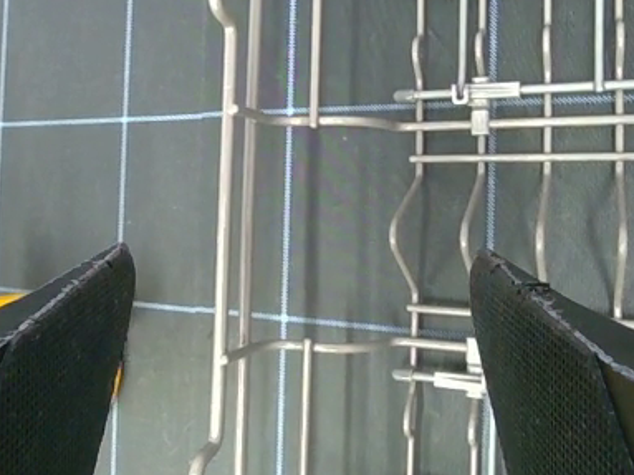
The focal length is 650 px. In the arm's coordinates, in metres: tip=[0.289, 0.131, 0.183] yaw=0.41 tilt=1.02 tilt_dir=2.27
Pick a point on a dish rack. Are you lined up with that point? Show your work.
Dish rack: pixel (472, 118)
Where the gripper would land, going straight down: (458, 251)
Error right in the picture ~ 0.011 m
Error up in the picture ~ 0.060 m
Picture right, in the arm's axes = (cos(yaw), sin(yaw)) = (cos(0.41), sin(0.41)) = (0.917, 0.399)
Picture up, in the arm's axes = (-sin(yaw), cos(yaw)) = (-0.399, 0.917)
Move = error right * picture right + error up * picture up = 0.011 * (0.917, 0.399) + 0.060 * (-0.399, 0.917) = (-0.014, 0.059) m
New position = tip + move = (0.289, 0.131) + (-0.014, 0.059) = (0.275, 0.190) m
Length of the move = sqrt((-0.014)**2 + 0.059**2) = 0.061 m
Lined up (within 0.02 m)? 0.061 >= 0.02, so no
